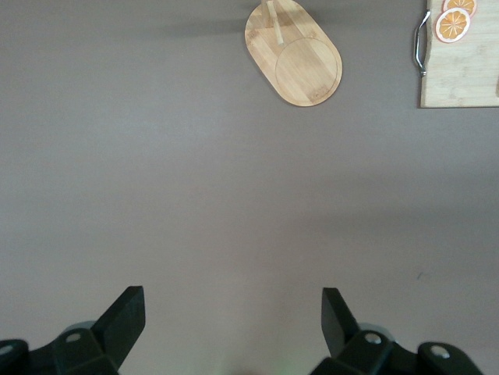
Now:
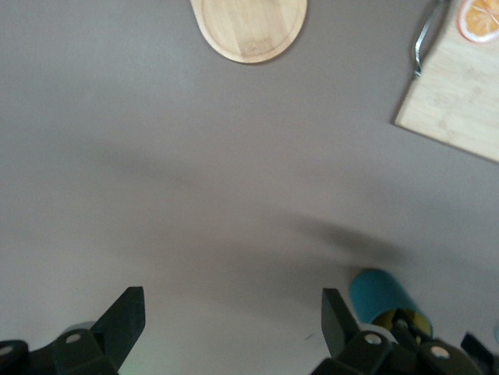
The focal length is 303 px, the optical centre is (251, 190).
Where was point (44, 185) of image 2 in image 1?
[200, 232]
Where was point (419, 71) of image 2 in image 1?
[423, 71]
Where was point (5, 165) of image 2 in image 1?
[171, 227]
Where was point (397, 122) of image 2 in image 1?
[422, 105]
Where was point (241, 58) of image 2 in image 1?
[311, 103]
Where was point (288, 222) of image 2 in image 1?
[375, 196]
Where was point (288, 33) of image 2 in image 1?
[335, 78]
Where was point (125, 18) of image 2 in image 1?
[229, 105]
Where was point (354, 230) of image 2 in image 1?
[421, 185]
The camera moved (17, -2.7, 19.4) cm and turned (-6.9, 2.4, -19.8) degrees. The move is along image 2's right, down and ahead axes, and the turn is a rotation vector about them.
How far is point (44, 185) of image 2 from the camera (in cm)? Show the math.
In image 1: (200, 232)
Lens distortion: small
Without the rotation = (200, 232) rotated by (6.9, -2.4, 19.8) degrees = (182, 174)
Shift in x = 182 - 44 = 138 px
Pixels from centre = 182 - 251 = -69 px
Depth = (focal length * move right - pixels from centre * move ahead) / shift = (303 * 17 - (-69) * 19.4) / 138 = (5151 - (-1338.6)) / 138 = 6489.6 / 138 = 47.0 cm
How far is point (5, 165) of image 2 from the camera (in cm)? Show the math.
In image 1: (171, 227)
Lens distortion: small
Without the rotation = (171, 227) rotated by (6.9, -2.4, 19.8) degrees = (156, 160)
Shift in x = 156 - 5 = 151 px
Pixels from centre = 156 - 251 = -95 px
Depth = (focal length * move right - pixels from centre * move ahead) / shift = (303 * 17 - (-95) * 19.4) / 151 = (5151 - (-1843)) / 151 = 6994 / 151 = 46.3 cm
